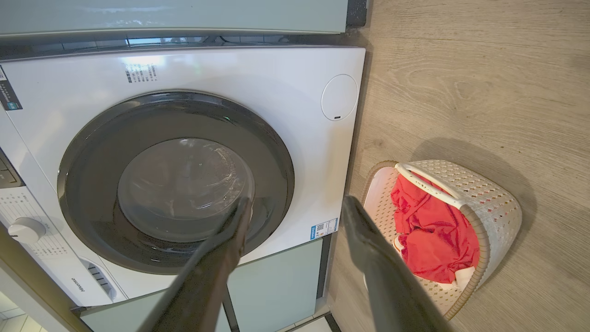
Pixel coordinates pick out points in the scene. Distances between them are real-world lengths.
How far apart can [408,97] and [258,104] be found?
1.103 feet

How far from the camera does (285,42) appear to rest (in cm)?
50.2

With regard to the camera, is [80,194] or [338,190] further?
[338,190]

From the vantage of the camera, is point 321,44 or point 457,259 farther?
point 321,44

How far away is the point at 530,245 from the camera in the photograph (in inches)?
13.15

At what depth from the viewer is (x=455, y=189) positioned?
325mm

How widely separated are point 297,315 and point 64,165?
1047 millimetres

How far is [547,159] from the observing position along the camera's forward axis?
0.993 ft

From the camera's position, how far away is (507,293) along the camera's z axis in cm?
37.2

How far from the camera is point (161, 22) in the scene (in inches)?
15.67

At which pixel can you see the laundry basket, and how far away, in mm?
[488,194], 330 mm

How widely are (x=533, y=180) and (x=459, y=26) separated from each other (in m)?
0.276

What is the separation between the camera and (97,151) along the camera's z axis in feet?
1.392

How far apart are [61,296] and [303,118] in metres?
0.765

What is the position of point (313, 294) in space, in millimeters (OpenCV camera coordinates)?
(90, 592, 1024)

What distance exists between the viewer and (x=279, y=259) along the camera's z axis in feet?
2.646

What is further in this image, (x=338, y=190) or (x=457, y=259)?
(x=338, y=190)

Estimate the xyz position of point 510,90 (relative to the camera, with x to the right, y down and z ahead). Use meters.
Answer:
(0.327, -0.112, 0.330)
